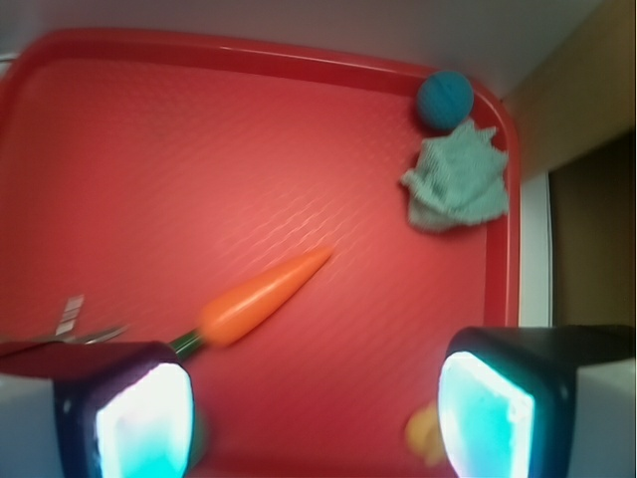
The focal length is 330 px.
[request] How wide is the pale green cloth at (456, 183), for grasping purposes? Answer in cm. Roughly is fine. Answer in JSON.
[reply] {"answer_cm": 7}
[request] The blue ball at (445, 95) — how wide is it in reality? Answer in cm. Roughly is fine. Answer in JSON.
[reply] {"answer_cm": 4}
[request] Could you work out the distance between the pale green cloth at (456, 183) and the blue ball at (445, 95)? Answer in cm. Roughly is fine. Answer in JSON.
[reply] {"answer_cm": 6}
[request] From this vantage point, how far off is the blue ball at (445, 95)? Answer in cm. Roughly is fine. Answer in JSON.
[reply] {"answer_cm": 22}
